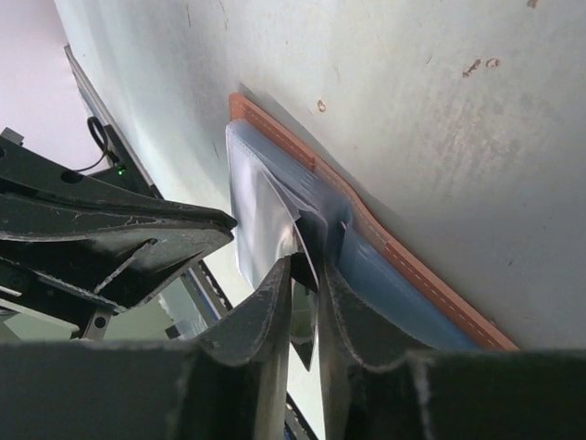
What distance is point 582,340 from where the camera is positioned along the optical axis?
0.082 metres

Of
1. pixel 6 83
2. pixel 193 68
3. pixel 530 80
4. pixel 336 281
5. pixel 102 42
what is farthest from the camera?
pixel 6 83

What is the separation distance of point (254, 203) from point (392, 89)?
8.6 centimetres

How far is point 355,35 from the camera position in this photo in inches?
4.10

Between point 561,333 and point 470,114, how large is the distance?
52mm

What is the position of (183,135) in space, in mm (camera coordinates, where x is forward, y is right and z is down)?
(276, -75, -58)

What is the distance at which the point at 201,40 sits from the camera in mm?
190

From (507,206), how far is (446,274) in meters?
0.031

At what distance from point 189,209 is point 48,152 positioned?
2.322 feet

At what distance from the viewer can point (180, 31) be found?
20.9 centimetres

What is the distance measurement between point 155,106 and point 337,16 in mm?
237

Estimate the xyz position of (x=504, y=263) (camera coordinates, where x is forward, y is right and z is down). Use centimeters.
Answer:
(9.1, 5.0, 1.0)

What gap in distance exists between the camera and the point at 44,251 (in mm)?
196

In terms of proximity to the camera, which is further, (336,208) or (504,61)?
(336,208)

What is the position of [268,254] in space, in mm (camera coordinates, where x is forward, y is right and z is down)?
(180, -11, 15)

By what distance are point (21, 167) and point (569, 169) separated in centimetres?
21.4

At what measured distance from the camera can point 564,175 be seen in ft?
0.237

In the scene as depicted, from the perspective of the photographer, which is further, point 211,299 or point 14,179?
point 211,299

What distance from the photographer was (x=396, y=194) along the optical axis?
11.5 cm

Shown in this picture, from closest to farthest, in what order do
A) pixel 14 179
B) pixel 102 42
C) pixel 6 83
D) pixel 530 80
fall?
pixel 530 80 → pixel 14 179 → pixel 102 42 → pixel 6 83

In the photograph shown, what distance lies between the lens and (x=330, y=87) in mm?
122

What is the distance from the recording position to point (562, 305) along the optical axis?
8.2cm

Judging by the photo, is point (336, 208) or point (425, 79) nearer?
point (425, 79)
